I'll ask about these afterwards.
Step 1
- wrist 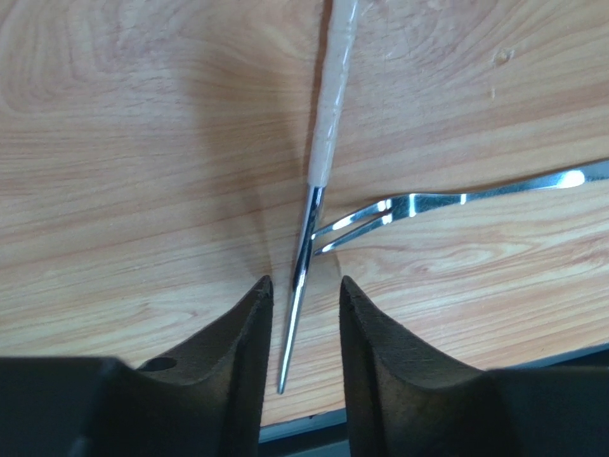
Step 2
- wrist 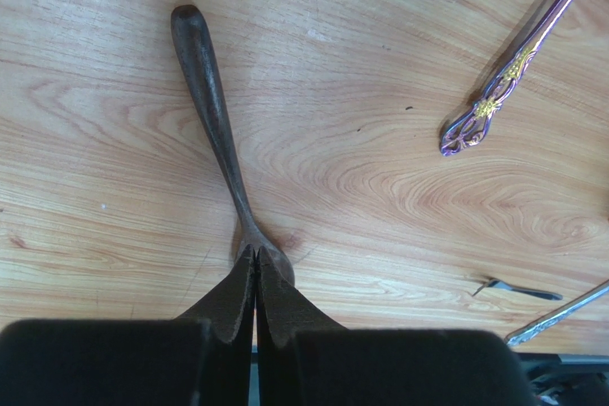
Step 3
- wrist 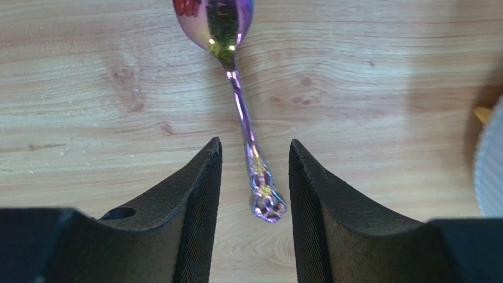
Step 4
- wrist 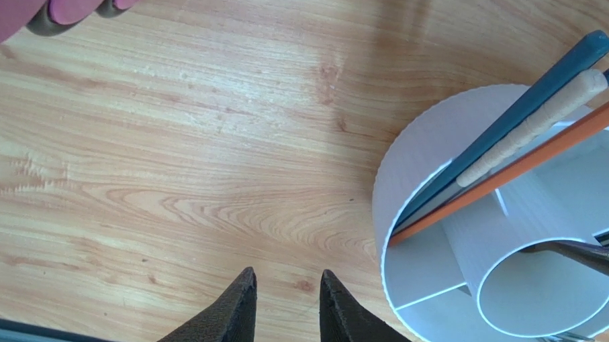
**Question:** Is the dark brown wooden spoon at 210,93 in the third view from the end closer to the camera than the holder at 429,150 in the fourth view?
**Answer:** Yes.

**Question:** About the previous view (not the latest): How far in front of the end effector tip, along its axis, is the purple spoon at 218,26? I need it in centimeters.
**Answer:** 4.1 cm.

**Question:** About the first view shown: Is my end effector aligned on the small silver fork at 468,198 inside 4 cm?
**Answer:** No.

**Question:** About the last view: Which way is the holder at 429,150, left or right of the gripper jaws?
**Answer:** Right.

